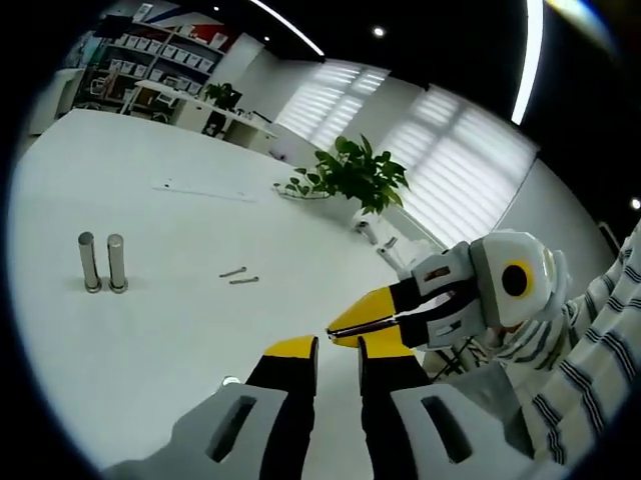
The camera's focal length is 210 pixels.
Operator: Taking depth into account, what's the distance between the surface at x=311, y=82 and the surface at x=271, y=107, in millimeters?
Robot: 1025 mm
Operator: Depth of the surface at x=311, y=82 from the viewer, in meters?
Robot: 3.219 m
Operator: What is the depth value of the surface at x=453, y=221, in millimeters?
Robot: 2101 mm
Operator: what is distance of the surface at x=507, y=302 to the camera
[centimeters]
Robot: 11.3 cm
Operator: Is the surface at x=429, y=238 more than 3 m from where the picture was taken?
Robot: no
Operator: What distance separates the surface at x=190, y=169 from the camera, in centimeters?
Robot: 44.4 cm
